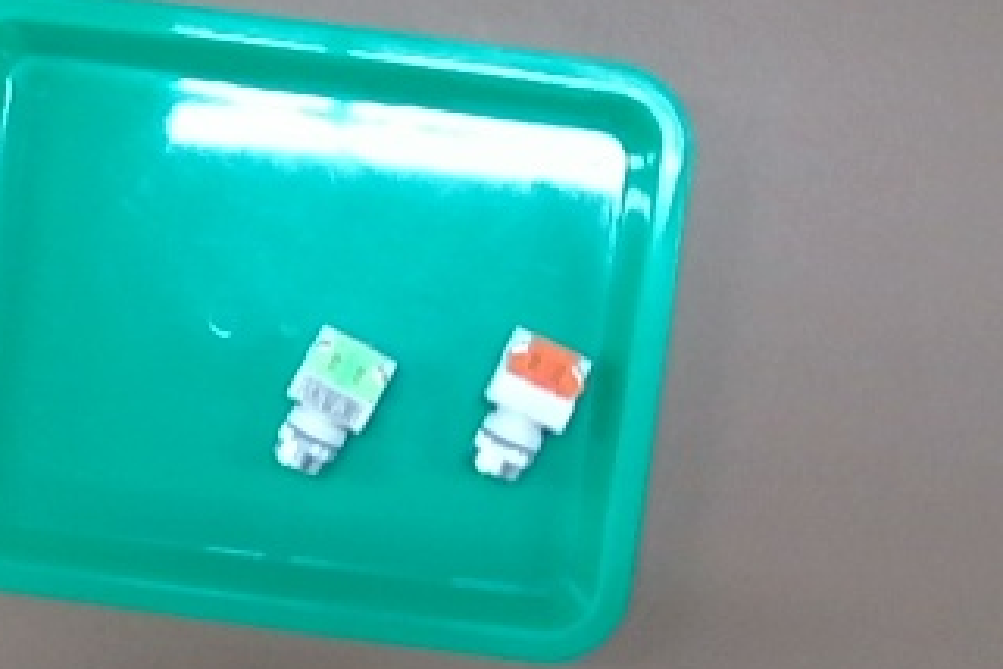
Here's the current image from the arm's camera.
**Please, the length of the green-faced button at (332, 395)? Roughly is fine. Reply in plain English.**
Roughly 62 millimetres at its longest.

**Tell me how wide the green-faced button at (332, 395) is. Roughly is fine. Reply in plain English.**
That'd be about 35 millimetres.

**Checking: how far is the silvery orange-faced button at (529, 395) from my camera right now? Roughly is fine. Reply in plain English.**
I'd say 526 millimetres.

**Need depth of the green tray from the camera. Roughly is fine. Reply in plain English.**
Approximately 556 millimetres.

